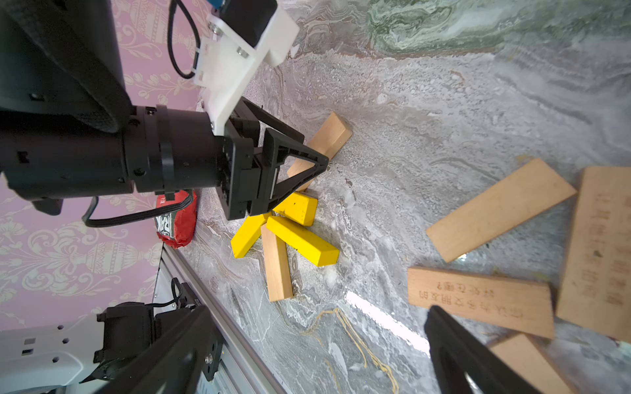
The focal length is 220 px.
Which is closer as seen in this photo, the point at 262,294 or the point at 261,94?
the point at 262,294

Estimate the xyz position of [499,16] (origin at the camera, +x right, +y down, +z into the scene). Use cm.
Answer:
(13.2, -11.8, 15.8)

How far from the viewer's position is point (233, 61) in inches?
5.96

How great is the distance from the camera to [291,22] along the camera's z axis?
0.491ft

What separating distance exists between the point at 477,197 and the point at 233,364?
37.8cm

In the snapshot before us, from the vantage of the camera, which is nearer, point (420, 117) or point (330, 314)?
point (420, 117)

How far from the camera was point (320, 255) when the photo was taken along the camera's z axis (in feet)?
0.674

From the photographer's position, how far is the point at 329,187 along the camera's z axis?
24.5 centimetres

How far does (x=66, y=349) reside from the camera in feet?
0.906

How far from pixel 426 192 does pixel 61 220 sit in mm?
728

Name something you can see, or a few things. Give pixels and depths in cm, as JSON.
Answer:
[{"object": "wooden block", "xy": [478, 299], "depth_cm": 13.6}]

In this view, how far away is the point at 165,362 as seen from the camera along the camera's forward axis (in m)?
0.069

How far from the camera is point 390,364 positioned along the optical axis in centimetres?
18.1

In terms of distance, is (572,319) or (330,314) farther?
(330,314)

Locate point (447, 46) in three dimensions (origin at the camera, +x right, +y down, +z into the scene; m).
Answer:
(0.107, -0.111, 0.179)

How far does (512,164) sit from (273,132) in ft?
0.536

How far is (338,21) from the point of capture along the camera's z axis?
26.6 cm

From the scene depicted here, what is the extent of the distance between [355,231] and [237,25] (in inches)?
6.97
